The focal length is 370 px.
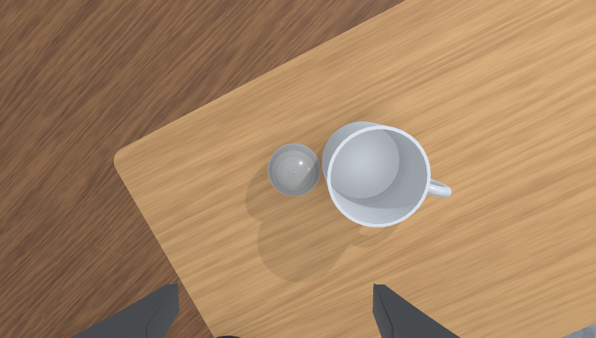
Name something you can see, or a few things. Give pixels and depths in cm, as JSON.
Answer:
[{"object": "ball", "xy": [294, 170], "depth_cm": 37.1}, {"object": "mug", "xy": [377, 174], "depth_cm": 42.4}]

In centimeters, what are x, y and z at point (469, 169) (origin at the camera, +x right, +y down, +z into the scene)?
(19.6, 0.0, 42.6)

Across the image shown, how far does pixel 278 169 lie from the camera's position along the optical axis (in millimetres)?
376

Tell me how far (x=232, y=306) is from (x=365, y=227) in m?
0.189

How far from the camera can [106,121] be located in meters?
0.423

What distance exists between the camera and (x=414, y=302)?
45.3cm

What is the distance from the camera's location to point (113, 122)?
16.65 inches

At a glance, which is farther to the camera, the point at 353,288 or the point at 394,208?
the point at 353,288

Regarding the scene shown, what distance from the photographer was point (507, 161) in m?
0.423

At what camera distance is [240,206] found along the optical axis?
17.18 inches

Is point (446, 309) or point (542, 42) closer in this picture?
point (542, 42)

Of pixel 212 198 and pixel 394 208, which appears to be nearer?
pixel 394 208

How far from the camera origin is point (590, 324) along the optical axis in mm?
455

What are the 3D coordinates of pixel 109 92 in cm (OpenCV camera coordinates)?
(-21.2, -8.6, 41.7)

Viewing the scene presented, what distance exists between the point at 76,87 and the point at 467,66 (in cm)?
43.5

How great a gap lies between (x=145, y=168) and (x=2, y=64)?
0.193 m

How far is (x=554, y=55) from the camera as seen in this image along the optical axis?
1.325 ft

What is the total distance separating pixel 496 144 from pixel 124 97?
0.425 meters
